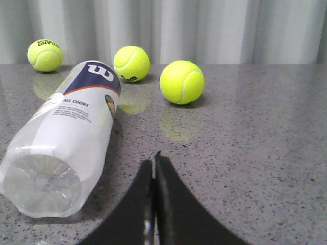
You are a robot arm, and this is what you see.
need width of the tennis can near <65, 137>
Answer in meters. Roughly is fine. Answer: 0.07 meters.
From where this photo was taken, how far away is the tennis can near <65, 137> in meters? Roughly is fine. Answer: 0.20 meters.
